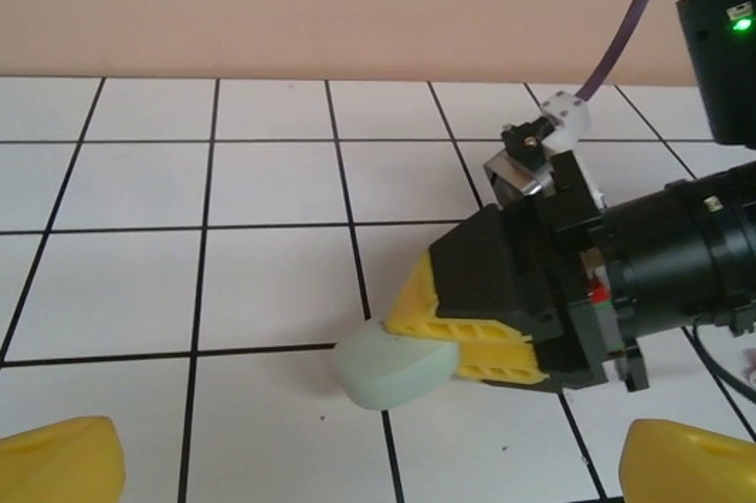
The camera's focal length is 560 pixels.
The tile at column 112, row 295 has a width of 94 mm.
